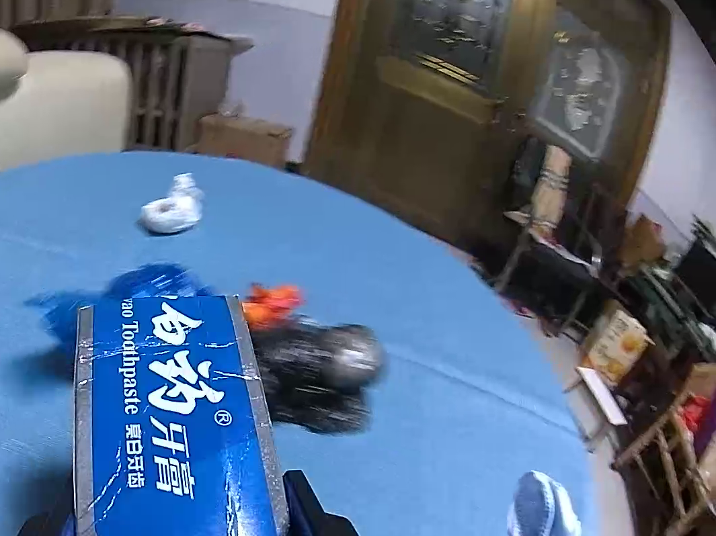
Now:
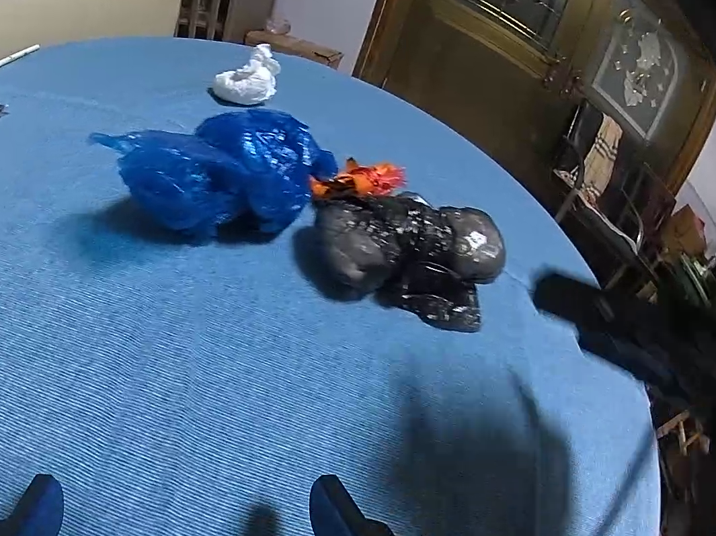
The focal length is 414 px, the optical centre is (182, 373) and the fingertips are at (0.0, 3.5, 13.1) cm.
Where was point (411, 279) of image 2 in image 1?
[290, 400]
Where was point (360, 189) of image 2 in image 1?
[254, 320]
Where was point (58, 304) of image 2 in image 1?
[18, 450]
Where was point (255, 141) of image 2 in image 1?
[149, 289]
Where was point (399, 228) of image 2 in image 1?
[277, 359]
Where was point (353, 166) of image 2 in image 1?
[257, 292]
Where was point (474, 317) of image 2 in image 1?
[361, 418]
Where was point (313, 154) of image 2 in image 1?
[194, 293]
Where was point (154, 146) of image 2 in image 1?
[72, 306]
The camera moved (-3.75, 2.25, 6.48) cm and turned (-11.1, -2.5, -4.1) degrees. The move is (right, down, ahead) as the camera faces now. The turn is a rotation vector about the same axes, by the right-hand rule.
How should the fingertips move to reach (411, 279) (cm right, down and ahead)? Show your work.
In image 1: (290, 400)
Lens distortion: too large to triangulate
Estimated depth: about 18.7 cm
Right of the camera: about 11.9 cm
Down from the camera: about -4.9 cm
Offset = (right, down, depth) - fingertips = (11.9, -4.9, 18.7) - (0.0, 3.5, 13.1) = (11.9, -8.4, 5.6) cm
Between the fingers? no
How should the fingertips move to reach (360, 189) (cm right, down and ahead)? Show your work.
In image 1: (254, 320)
Lens distortion: too large to triangulate
Estimated depth: about 21.8 cm
Right of the camera: about 10.9 cm
Down from the camera: about -11.3 cm
Offset = (right, down, depth) - fingertips = (10.9, -11.3, 21.8) - (0.0, 3.5, 13.1) = (10.9, -14.8, 8.7) cm
Between the fingers? no
